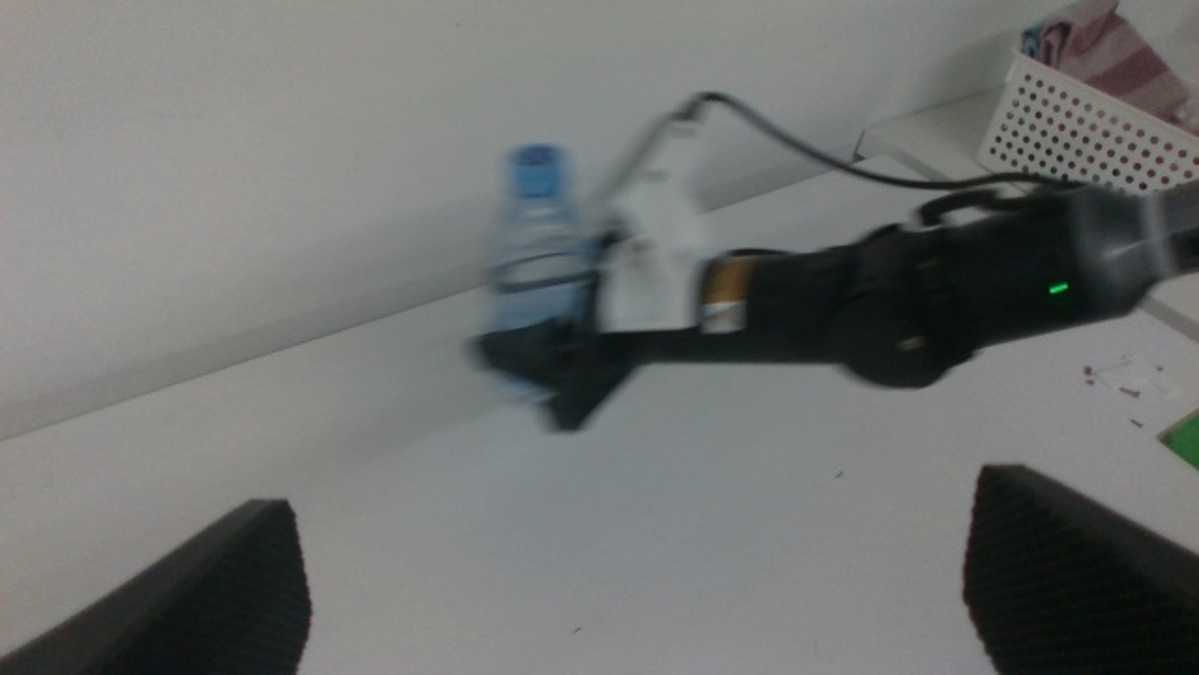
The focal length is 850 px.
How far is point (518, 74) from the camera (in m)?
0.685
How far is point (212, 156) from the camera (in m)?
0.575
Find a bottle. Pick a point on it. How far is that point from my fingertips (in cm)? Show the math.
Where the fingertips would meet: at (628, 558), depth ≈ 11.9 cm
Bottle: at (544, 261), depth ≈ 45.8 cm
Forward = object depth − fingertip depth = 45.8 − 11.9 = 33.9 cm
Right of the fingertips ≈ -3.4 cm
Down from the fingertips ≈ -7.2 cm
Straight-line distance = √(forward² + right² + down²) = √(33.9² + (-3.4)² + (-7.2)²) = 34.8 cm
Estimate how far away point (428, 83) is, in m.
0.640
